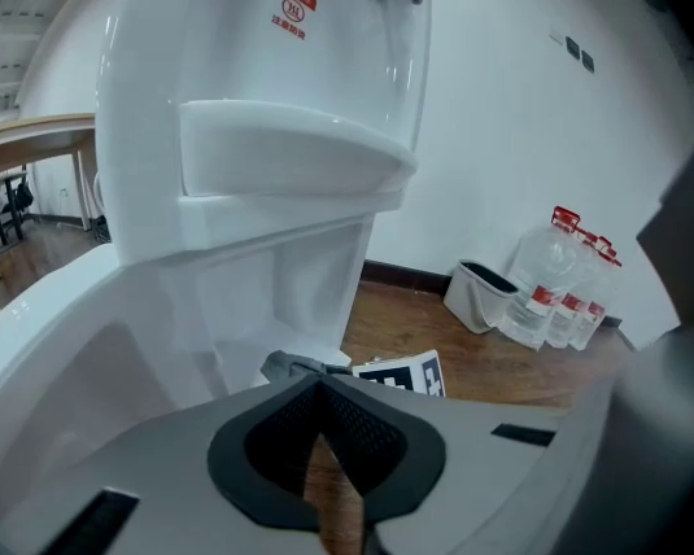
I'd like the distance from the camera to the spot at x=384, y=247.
31.1 in.
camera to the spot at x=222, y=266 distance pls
11.4 in.
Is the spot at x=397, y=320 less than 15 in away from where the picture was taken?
No.
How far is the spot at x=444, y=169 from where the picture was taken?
24.7 in.
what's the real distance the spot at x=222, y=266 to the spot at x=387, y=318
21.4 in.
